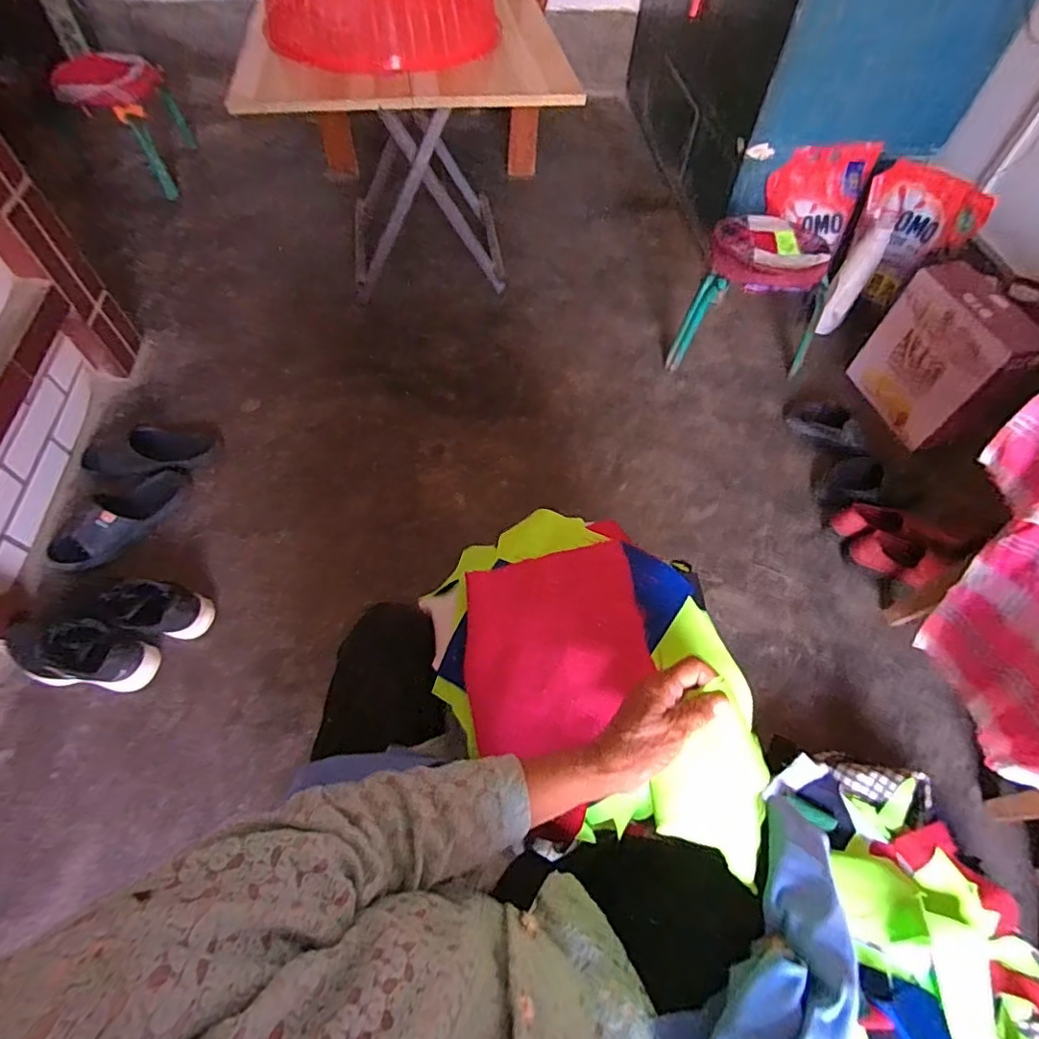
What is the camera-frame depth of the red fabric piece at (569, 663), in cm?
57.7
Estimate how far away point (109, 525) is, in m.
1.051
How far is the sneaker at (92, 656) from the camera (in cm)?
93.5
